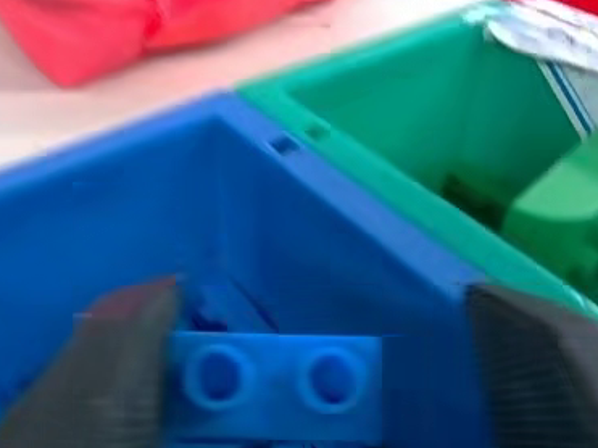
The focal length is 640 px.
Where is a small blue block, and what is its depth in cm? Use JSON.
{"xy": [271, 385], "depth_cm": 9.7}
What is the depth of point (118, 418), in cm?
6.7
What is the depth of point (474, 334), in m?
0.103
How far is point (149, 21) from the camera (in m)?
0.327
